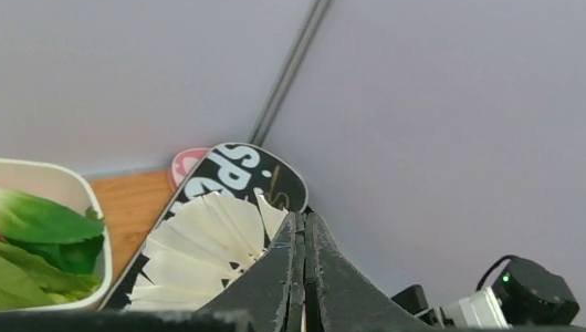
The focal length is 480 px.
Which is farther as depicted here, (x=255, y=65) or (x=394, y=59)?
(x=255, y=65)

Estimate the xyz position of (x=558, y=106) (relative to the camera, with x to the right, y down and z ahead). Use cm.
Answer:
(43.1, -9.6, 75.7)

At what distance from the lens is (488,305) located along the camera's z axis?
358mm

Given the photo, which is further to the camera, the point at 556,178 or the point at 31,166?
the point at 556,178

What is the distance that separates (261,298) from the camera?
8.3 centimetres

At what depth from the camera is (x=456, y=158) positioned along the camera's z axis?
34.57 inches

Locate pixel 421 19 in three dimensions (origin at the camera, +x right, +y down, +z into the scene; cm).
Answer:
(24.3, -27.5, 89.0)

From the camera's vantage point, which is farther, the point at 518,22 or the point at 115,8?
the point at 518,22

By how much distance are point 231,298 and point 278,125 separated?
1070 mm

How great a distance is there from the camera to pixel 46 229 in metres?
0.606

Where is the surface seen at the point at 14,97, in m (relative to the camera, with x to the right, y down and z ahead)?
(-0.405, -0.099, 0.706)

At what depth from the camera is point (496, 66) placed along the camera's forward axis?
0.813 m

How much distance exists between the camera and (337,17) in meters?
1.004

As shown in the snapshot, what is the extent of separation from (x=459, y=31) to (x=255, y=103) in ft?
1.541

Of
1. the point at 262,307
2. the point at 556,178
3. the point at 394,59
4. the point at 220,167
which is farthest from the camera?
the point at 220,167

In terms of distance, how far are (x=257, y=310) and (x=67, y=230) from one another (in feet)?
1.987

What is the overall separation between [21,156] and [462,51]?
2.515 feet

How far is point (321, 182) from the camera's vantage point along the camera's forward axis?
1085mm

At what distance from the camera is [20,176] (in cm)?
70.6

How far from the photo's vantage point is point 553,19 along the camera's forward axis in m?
0.747

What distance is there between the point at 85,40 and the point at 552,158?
0.761 metres

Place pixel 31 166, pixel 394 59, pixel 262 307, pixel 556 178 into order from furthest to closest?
pixel 394 59, pixel 556 178, pixel 31 166, pixel 262 307

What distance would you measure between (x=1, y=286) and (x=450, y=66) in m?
0.765
